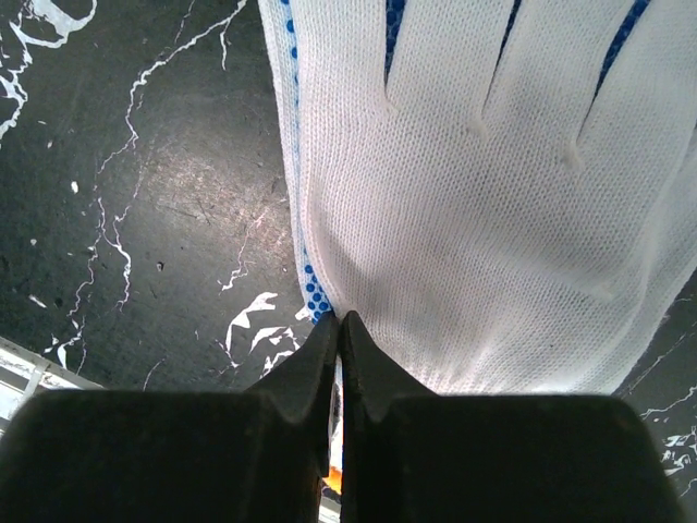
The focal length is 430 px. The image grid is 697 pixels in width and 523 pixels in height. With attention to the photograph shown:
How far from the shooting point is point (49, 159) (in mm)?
145

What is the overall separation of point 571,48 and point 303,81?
7.4 cm

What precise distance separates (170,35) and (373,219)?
0.083 meters

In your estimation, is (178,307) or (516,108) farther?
(178,307)

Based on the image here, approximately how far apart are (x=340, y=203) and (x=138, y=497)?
4.43 inches

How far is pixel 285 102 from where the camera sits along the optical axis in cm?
12.9

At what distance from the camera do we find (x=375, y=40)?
11.7cm

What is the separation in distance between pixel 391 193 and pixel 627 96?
0.225 ft

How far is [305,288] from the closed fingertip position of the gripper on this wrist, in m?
0.018

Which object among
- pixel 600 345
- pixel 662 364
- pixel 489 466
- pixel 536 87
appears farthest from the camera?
pixel 662 364

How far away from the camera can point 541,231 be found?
0.125 meters

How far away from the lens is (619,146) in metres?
0.116

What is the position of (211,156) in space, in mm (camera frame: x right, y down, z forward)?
(-46, -37, 142)

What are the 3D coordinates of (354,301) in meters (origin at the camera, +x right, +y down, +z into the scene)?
(0.002, 0.012, 0.146)

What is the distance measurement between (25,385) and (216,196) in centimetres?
13.0

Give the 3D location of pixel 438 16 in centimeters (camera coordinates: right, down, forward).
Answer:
(2.4, -6.7, 11.4)

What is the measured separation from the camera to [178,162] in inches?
5.65

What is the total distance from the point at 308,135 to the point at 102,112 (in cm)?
7.0

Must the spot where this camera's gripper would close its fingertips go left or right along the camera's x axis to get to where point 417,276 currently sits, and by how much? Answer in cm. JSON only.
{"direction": "right", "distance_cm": 2.5}

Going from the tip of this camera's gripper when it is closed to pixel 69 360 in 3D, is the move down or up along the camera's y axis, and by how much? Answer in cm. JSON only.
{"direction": "down", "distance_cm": 2.1}

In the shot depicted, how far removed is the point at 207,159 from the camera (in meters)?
0.143

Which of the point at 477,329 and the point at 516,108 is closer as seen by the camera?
the point at 516,108

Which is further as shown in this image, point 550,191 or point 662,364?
point 662,364

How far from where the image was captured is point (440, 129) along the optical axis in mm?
120

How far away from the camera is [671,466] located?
0.186 m

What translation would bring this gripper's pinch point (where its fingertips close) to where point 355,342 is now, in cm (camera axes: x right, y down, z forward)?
(0.4, 0.0, -3.9)

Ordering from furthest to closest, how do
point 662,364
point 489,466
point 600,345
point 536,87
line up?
point 662,364 > point 600,345 > point 536,87 > point 489,466
